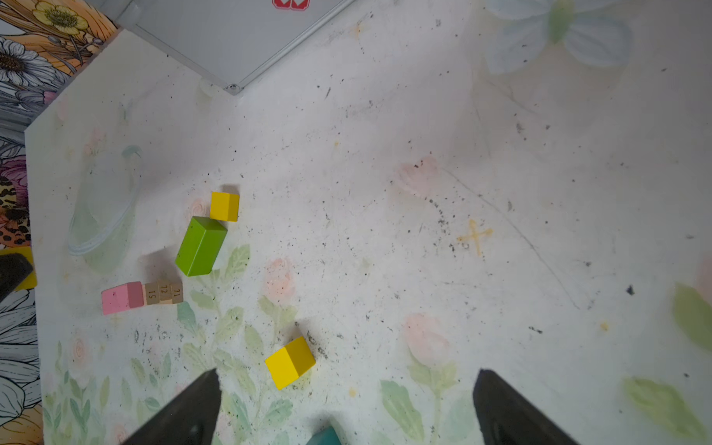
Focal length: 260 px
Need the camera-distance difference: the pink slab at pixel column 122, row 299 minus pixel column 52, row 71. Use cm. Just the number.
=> -22.0
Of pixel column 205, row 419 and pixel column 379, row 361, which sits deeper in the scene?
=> pixel column 379, row 361
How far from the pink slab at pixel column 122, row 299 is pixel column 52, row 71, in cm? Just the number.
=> 53.6
